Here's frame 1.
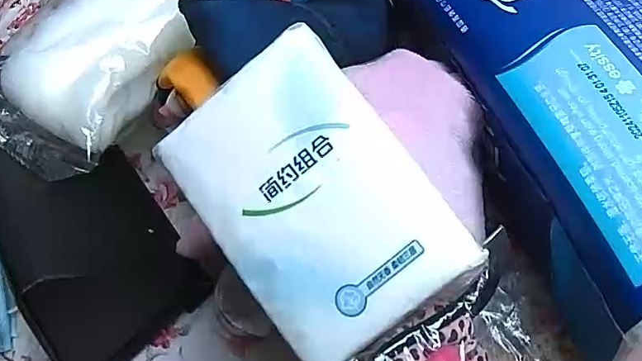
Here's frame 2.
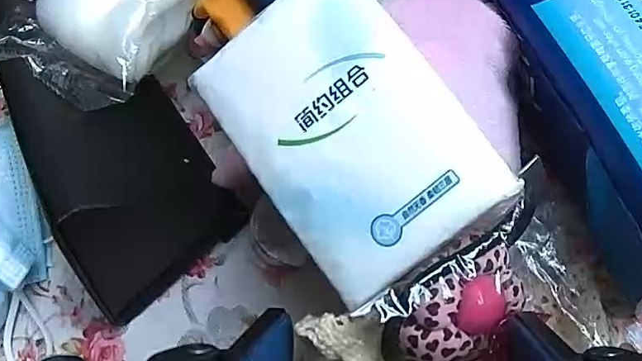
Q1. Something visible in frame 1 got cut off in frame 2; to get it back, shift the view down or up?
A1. Up.

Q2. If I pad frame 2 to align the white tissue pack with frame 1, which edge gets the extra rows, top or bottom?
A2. Top.

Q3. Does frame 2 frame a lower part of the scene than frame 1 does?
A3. Yes.

